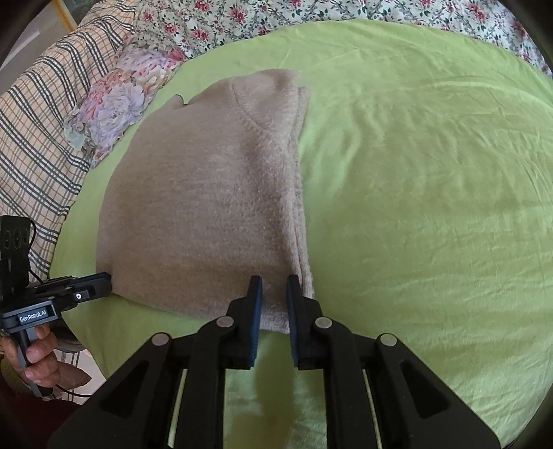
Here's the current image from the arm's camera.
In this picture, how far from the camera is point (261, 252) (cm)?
around 12.2 centimetres

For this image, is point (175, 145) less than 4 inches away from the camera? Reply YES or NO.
NO

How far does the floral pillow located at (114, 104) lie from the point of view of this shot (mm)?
around 393 millimetres

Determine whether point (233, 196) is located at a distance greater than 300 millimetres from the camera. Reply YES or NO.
NO

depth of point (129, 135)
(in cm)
around 40.8 centimetres

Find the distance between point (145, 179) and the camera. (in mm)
around 148 millimetres

